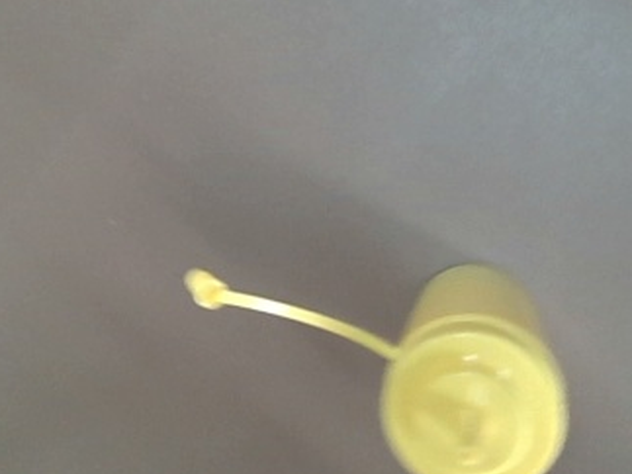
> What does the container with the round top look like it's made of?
It seems to be made of plastic.
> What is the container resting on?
It appears to be on a plain grey surface.
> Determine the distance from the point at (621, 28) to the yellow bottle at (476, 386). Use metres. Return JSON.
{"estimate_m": 0.233}
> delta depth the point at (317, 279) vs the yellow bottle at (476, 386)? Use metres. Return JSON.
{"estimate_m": 0.185}
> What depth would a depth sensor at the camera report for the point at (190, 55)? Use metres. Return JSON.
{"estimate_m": 0.449}
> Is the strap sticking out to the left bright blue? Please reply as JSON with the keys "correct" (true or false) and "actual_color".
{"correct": false, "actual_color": "yellow"}
